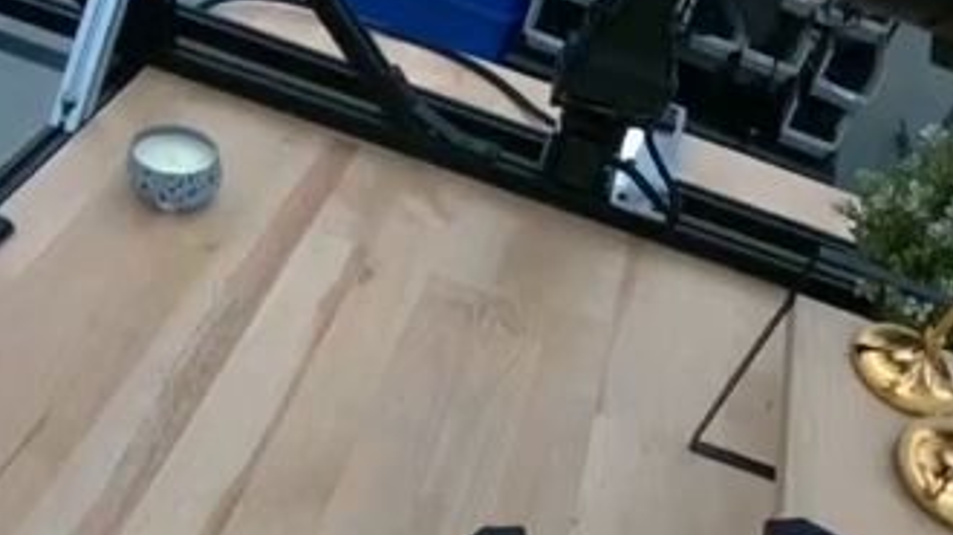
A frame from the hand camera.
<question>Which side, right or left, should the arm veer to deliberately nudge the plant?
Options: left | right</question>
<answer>right</answer>
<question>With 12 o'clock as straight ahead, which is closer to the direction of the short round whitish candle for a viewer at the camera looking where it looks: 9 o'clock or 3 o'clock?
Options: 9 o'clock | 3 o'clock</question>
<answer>9 o'clock</answer>
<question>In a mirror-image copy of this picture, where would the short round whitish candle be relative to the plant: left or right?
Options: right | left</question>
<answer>right</answer>
